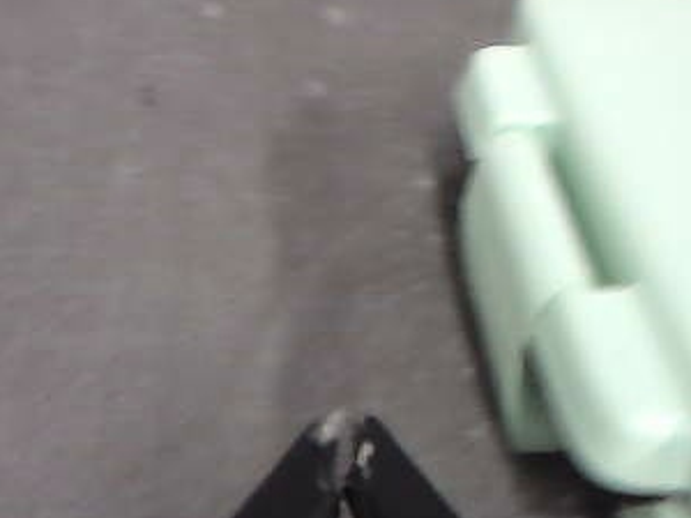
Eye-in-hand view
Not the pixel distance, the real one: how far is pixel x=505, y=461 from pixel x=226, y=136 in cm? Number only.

19

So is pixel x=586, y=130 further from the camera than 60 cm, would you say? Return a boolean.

False

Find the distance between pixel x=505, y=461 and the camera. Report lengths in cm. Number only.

33

